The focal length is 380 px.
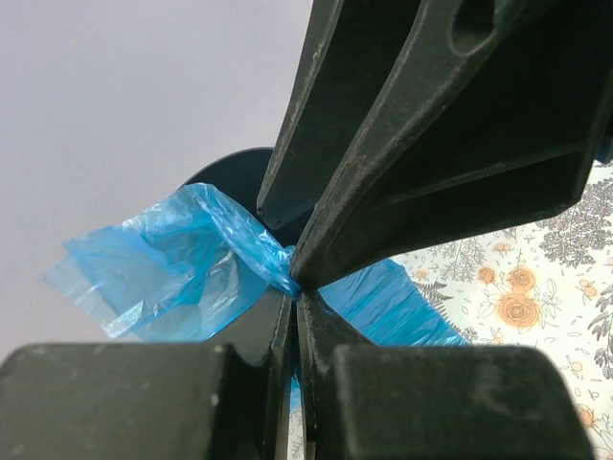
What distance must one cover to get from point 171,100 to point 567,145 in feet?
1.89

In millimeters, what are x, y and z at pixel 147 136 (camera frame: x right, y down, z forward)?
(-223, -143, 553)

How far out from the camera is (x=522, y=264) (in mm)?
464

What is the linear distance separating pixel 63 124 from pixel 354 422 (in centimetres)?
54.9

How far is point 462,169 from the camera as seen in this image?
90 millimetres

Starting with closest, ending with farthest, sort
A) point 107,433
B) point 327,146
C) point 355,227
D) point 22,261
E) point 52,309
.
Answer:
point 107,433
point 355,227
point 327,146
point 22,261
point 52,309

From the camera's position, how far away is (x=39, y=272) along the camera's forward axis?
1.573 feet

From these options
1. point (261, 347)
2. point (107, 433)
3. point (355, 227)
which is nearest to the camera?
point (107, 433)

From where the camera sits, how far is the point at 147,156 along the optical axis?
55.9 cm

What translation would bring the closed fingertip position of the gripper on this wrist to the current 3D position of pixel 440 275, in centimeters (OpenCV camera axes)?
(18.9, 3.8, 35.0)

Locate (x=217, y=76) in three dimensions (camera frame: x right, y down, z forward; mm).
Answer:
(-135, -262, 622)

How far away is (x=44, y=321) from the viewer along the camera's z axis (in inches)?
19.58

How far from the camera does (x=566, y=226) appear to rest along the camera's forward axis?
469 mm

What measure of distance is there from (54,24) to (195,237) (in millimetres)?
466

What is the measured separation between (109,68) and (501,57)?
1.770ft

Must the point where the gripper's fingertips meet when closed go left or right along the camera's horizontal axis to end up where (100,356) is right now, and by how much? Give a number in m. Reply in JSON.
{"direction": "left", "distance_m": 0.016}

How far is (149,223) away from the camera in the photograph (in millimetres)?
125

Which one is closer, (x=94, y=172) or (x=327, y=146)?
(x=327, y=146)

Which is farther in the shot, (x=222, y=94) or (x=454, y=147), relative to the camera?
(x=222, y=94)

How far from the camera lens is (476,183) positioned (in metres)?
0.11

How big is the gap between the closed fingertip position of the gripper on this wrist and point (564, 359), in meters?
0.39

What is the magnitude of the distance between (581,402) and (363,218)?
16.28 inches

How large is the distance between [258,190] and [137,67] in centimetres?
26.2

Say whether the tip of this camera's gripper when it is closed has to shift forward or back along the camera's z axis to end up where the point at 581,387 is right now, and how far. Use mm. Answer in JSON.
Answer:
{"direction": "forward", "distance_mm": 224}

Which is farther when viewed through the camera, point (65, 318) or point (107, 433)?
point (65, 318)

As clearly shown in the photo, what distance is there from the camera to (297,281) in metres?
0.11

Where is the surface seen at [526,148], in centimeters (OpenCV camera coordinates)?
(5.3, -2.0, 8.7)
